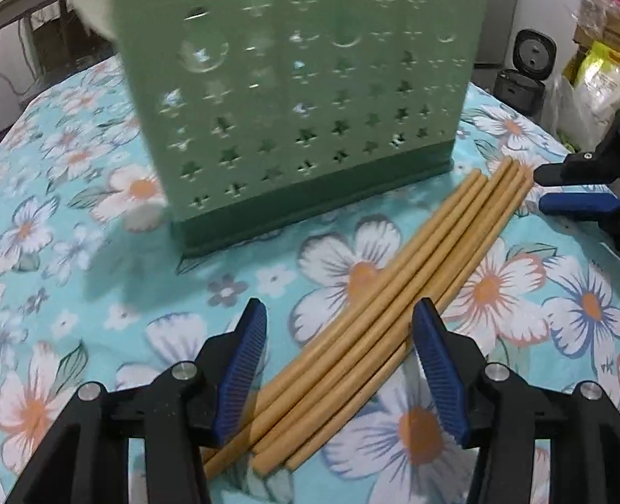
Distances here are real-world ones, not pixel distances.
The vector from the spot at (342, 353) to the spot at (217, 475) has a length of 6.5 cm.
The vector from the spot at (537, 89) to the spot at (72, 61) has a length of 197.5 cm.
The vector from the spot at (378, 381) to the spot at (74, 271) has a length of 16.1 cm.
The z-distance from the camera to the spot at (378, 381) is 11.4 cm.
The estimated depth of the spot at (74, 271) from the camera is 15.1 cm.
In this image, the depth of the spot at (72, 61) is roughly 83.8 cm.
